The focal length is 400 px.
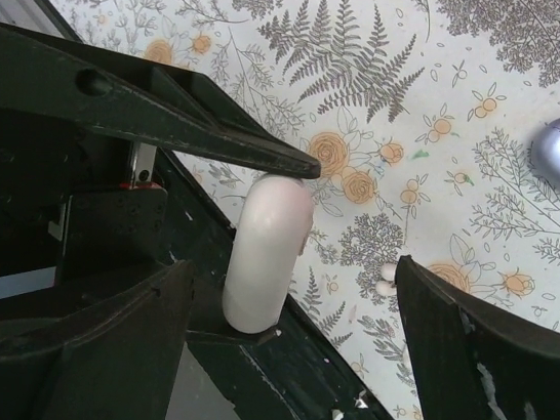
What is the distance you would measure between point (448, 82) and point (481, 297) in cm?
17.0

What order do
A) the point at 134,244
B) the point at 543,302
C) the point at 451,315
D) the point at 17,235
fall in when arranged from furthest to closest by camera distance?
the point at 543,302
the point at 134,244
the point at 17,235
the point at 451,315

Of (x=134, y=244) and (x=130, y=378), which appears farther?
(x=134, y=244)

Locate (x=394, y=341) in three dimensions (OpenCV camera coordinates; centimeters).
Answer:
(9.7, 11.2, 33.4)

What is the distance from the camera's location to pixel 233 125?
16.7 centimetres

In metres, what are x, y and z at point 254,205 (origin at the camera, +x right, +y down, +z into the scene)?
(-0.009, -0.002, 0.142)

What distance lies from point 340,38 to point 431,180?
146 millimetres

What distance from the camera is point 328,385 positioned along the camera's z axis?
364mm

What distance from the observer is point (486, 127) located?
29.9 cm

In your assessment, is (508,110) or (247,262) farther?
(508,110)

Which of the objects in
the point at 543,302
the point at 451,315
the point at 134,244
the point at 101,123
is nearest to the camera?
the point at 451,315

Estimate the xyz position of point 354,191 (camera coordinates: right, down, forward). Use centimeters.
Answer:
(6.4, -1.6, 34.5)

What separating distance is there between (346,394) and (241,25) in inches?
14.10

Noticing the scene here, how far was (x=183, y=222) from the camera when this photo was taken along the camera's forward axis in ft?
1.41

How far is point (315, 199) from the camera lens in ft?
1.19

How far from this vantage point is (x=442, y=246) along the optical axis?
316mm

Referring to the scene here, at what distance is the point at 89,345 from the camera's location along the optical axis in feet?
0.25

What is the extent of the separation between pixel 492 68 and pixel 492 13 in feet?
0.13

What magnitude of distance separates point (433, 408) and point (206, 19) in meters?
0.40

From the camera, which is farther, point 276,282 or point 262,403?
point 262,403

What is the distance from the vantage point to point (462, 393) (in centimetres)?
8.8

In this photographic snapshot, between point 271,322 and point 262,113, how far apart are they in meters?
0.26

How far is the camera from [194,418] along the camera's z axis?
16.91 inches
